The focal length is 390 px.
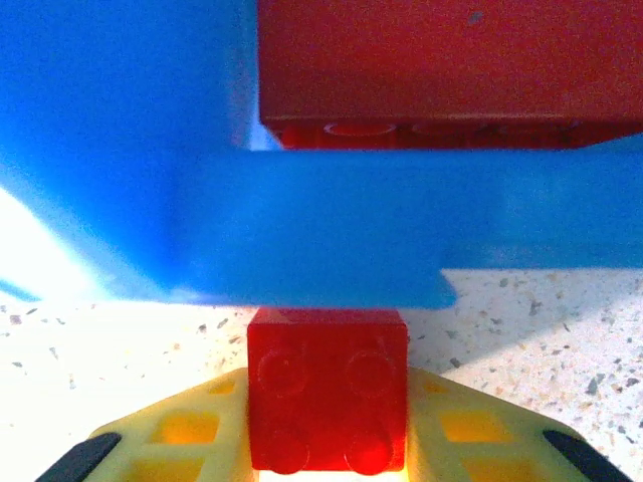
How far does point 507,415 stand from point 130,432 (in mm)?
64

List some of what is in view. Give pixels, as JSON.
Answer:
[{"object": "translucent blue three-bin plastic tray", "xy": [302, 222]}]

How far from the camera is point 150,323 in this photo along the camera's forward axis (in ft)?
0.32

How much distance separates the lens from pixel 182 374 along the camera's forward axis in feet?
0.32

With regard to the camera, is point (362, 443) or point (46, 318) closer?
point (362, 443)

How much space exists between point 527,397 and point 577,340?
0.060 ft

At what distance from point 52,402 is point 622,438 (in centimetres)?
14.5

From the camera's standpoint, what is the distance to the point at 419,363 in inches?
3.81

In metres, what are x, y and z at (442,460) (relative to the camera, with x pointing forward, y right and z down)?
(0.056, 0.017, 0.031)

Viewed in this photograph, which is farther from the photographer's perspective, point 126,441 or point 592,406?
point 592,406

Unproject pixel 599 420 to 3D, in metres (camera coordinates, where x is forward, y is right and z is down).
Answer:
(0.097, 0.069, 0.044)

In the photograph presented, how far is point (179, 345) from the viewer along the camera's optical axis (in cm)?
9.8

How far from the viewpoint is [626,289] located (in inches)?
3.68

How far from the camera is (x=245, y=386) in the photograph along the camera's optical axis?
3.16 inches

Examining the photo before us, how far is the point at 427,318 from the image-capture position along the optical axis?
0.313 ft

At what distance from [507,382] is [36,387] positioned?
119 millimetres

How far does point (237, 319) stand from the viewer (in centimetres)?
9.7
